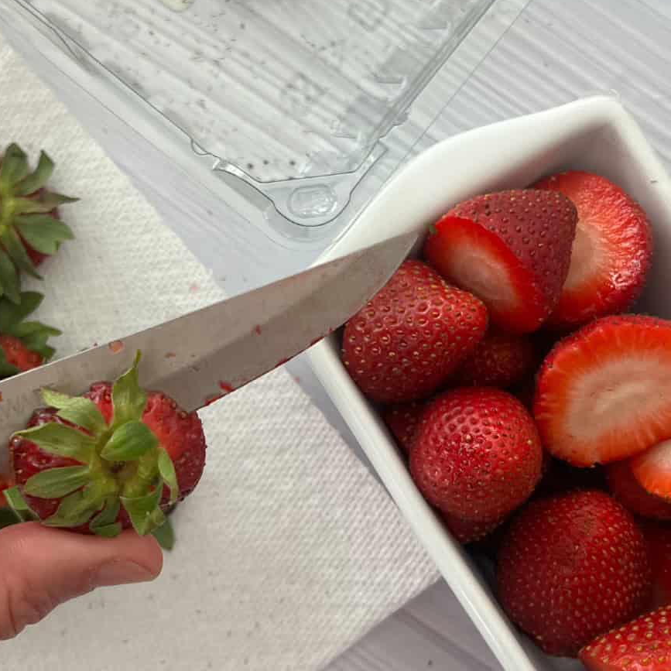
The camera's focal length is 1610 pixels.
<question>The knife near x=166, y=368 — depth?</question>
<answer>Approx. 33.8 centimeters</answer>
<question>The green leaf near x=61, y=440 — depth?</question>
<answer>Approx. 31.2 centimeters</answer>
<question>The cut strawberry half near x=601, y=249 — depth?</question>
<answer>Approx. 36.2 centimeters</answer>
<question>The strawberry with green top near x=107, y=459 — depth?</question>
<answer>Approx. 31.3 centimeters</answer>
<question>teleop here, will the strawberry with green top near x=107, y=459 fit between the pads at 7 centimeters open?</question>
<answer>Yes</answer>
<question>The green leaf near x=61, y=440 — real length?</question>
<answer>Approx. 1.4 centimeters</answer>
